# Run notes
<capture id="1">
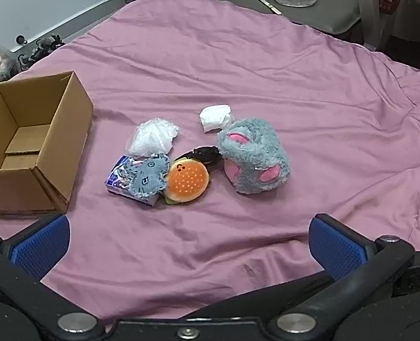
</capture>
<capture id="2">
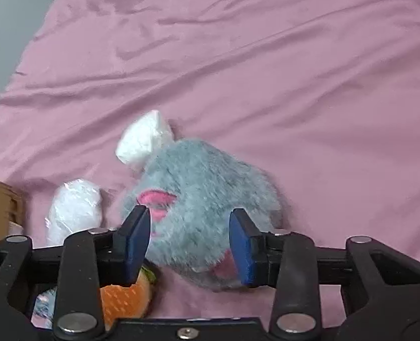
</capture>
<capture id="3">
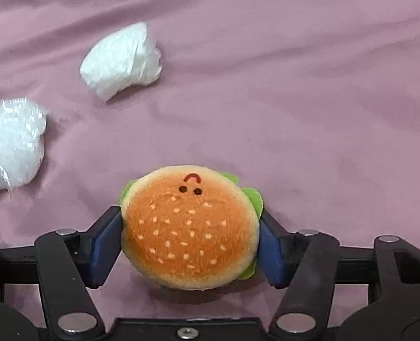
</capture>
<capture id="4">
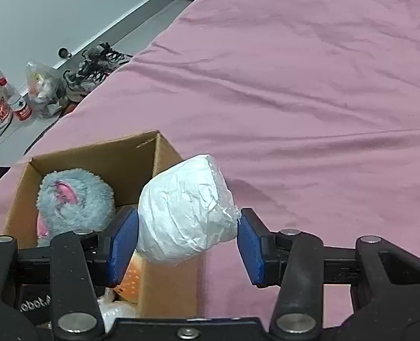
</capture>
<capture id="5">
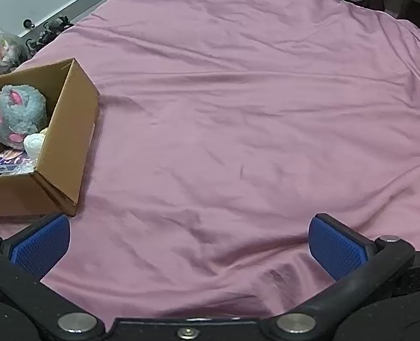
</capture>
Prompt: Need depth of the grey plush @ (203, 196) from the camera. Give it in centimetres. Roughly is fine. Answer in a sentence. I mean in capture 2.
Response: In camera coordinates, the grey plush @ (203, 196) has a depth of 19 cm.

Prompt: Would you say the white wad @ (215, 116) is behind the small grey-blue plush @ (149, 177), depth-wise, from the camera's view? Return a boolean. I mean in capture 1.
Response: True

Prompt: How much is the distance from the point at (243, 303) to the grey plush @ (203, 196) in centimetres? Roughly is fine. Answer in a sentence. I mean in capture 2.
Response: The distance from the point at (243, 303) to the grey plush @ (203, 196) is 7 cm.

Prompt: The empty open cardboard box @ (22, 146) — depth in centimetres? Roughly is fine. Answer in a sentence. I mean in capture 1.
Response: The empty open cardboard box @ (22, 146) appears at a camera distance of 54 cm.

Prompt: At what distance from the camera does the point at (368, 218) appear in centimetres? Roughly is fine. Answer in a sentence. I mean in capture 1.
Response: The camera sees the point at (368, 218) at a depth of 41 cm.

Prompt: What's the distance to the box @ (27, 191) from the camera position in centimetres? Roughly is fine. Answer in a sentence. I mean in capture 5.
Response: Looking through the camera, the box @ (27, 191) is about 37 cm away.

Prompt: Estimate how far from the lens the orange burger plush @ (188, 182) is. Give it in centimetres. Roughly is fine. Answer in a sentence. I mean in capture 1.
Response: As far as I can tell, the orange burger plush @ (188, 182) is 43 cm from the camera.

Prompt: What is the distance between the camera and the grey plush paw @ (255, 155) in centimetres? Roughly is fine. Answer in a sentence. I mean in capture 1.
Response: The photo places the grey plush paw @ (255, 155) at a depth of 41 cm.

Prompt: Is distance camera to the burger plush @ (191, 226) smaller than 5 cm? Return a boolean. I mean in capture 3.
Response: False

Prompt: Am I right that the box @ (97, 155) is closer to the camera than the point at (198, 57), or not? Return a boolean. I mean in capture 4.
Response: True

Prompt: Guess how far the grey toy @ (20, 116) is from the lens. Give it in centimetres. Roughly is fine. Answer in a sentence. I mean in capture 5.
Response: The camera sees the grey toy @ (20, 116) at a depth of 44 cm.

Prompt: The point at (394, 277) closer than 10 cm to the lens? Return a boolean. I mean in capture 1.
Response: True

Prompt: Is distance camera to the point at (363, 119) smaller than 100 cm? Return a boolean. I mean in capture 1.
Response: True

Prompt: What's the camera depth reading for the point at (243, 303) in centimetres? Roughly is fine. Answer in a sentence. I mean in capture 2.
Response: The point at (243, 303) sits 21 cm from the camera.

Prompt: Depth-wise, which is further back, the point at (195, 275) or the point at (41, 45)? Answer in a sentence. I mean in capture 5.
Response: Comparing the point at (195, 275) with the point at (41, 45), the object at greater depth is the point at (41, 45).

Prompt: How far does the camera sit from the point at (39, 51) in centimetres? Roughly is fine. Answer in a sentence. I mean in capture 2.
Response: Measured from the camera, the point at (39, 51) is 55 cm away.

